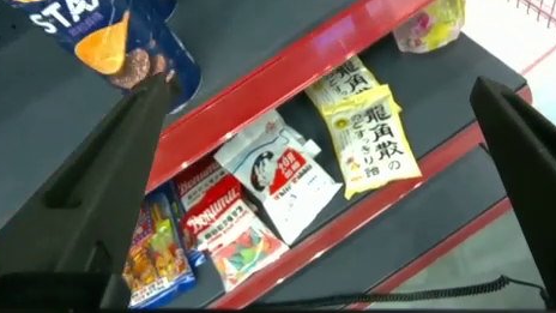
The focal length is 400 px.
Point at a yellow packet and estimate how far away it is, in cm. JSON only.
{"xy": [378, 160], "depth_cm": 68.1}
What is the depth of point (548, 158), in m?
0.09
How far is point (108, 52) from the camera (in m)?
0.28
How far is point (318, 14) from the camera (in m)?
0.35
